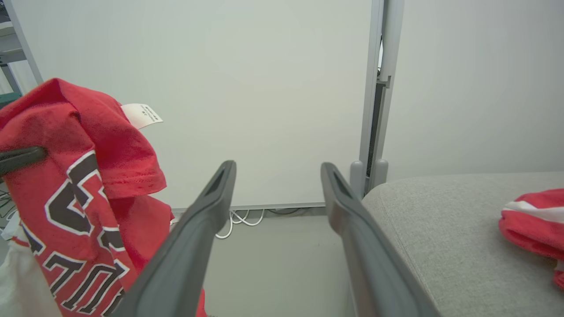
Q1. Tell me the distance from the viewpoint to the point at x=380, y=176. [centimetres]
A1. 72.0 centimetres.

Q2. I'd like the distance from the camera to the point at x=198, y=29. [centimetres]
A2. 54.7 centimetres.

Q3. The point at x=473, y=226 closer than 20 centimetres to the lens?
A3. No.

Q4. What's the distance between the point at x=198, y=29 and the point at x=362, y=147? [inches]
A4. 22.6 inches.

